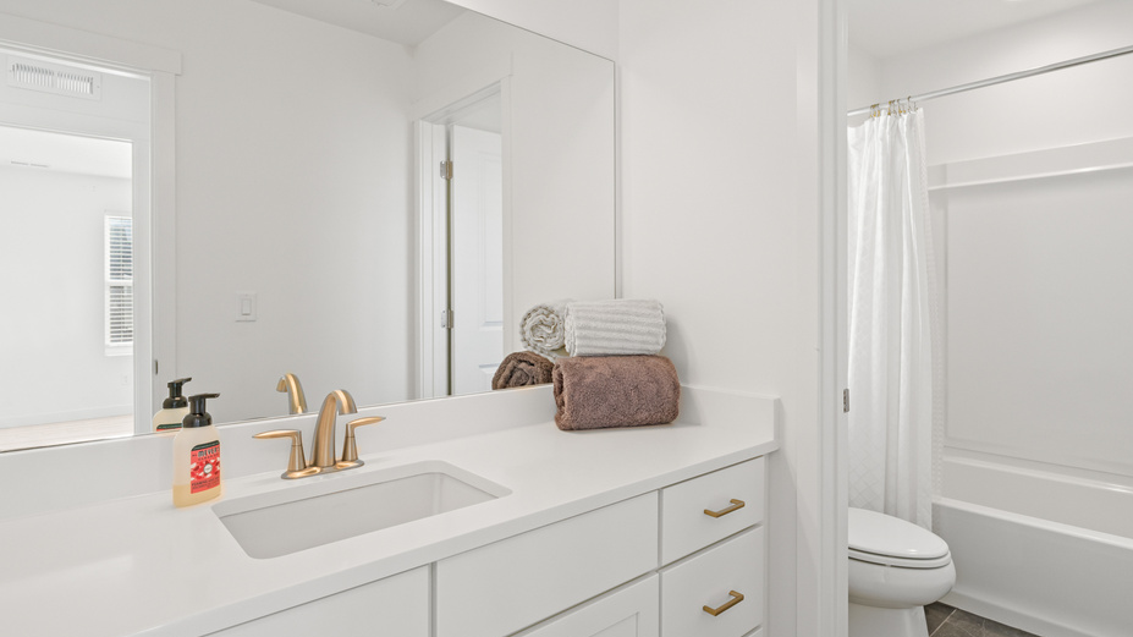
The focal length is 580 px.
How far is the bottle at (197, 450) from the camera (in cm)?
99.5
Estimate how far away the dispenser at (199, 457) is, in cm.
99.5
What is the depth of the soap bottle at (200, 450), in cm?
99.5
